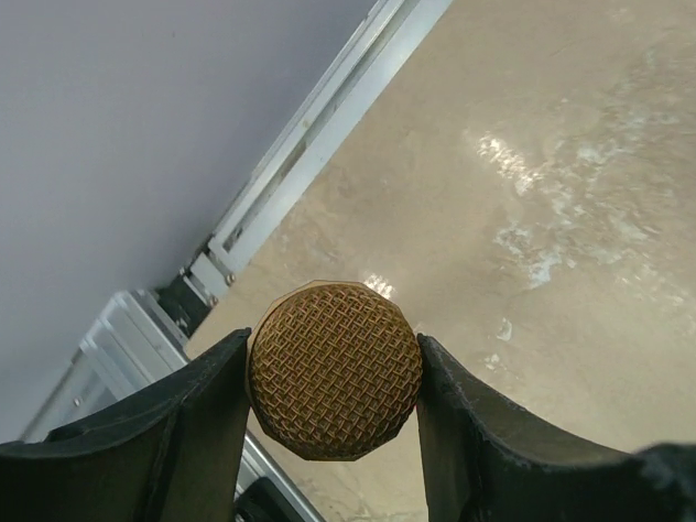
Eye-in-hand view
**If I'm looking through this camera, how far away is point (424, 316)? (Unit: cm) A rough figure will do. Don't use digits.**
Thirty-two centimetres.

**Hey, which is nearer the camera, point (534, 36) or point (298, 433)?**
Point (298, 433).

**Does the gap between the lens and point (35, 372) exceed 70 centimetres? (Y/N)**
N.

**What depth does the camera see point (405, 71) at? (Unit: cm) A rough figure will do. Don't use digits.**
Thirty centimetres.

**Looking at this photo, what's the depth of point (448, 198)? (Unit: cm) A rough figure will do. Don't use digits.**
Thirty centimetres.

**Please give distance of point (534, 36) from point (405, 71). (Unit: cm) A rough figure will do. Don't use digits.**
Eight centimetres.

